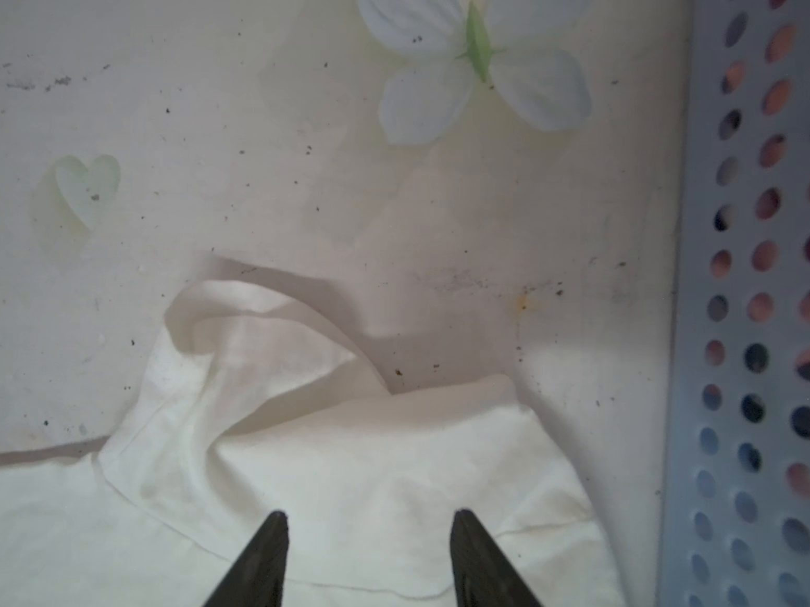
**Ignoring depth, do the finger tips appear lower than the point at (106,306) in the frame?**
Yes.

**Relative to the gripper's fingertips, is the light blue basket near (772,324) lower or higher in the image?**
In the image, the light blue basket near (772,324) appears higher than the gripper's fingertips.

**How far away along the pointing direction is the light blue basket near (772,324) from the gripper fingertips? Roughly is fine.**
About 3 cm.

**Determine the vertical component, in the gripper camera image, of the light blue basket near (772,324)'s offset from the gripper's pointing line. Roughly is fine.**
Should be 4 cm up.

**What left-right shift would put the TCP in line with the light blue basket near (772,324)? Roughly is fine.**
Probably 12 cm to the right.

